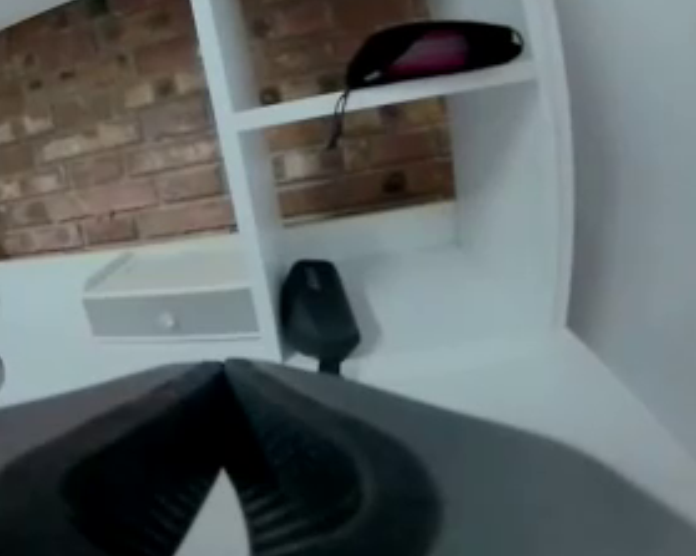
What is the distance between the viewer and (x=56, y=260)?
1.749 ft

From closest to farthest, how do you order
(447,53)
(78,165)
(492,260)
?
(447,53) → (492,260) → (78,165)

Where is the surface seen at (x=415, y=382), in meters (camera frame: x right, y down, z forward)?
(0.062, 0.094, 0.363)

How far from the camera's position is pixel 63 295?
0.56m

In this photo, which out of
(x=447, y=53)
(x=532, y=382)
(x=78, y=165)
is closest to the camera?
(x=447, y=53)

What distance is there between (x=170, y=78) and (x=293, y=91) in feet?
0.68

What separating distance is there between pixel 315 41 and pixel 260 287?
414mm

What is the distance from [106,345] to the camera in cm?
44.1

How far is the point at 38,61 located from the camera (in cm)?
43.8

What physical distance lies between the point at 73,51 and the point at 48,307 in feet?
1.54

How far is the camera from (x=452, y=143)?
509mm

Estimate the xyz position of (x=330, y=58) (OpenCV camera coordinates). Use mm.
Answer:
(-12, -337, 529)

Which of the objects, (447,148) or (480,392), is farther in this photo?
(447,148)

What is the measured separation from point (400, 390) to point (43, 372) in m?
0.41

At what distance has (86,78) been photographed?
472mm

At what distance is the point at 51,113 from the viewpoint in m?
0.49

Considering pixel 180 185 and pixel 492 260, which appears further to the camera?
pixel 180 185

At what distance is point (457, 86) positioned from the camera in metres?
0.28

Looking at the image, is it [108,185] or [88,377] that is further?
[108,185]

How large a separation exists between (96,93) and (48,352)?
0.44 meters

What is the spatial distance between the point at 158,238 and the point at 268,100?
1.039 ft

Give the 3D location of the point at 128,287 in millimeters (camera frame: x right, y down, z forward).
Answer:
(-267, 25, 424)

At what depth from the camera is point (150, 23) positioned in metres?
0.46
